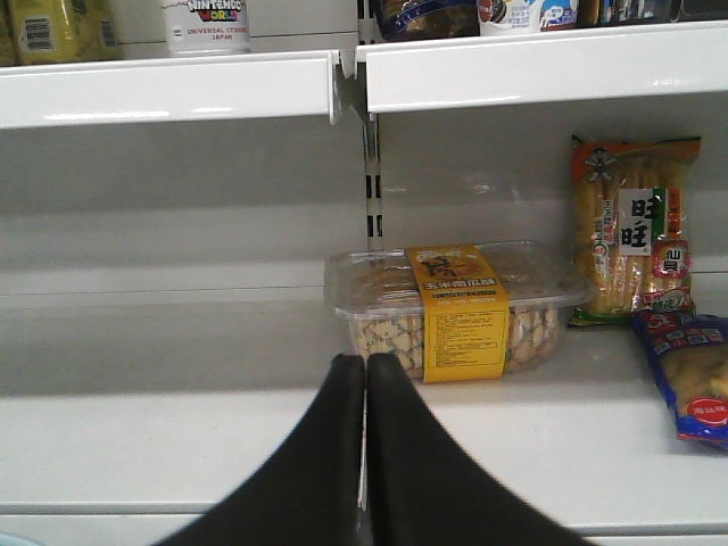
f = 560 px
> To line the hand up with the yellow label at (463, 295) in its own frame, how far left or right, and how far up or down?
right: 9.1 cm, down: 13.5 cm
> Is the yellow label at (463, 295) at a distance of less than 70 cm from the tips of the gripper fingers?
yes
